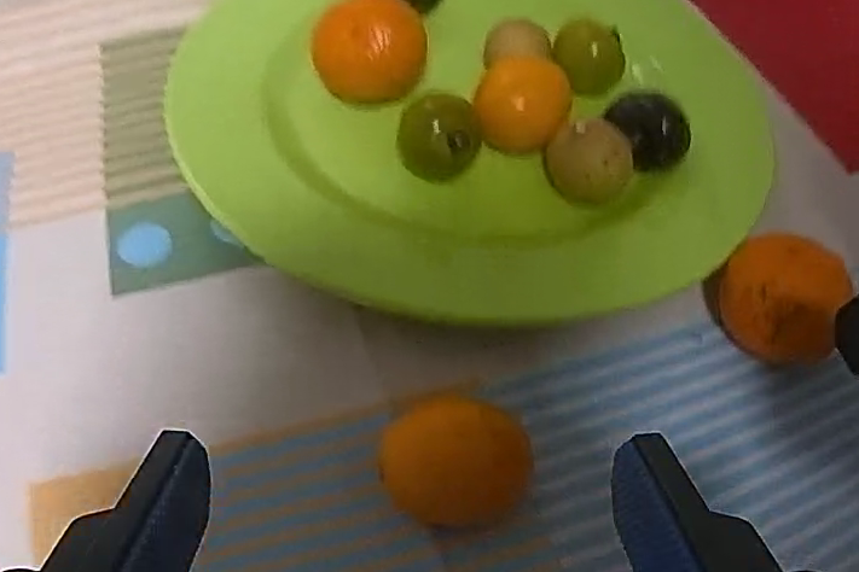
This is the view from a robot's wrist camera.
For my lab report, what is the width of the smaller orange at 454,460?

3.6 cm

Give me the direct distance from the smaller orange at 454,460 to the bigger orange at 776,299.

10.1 cm

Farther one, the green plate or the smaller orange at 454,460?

the green plate

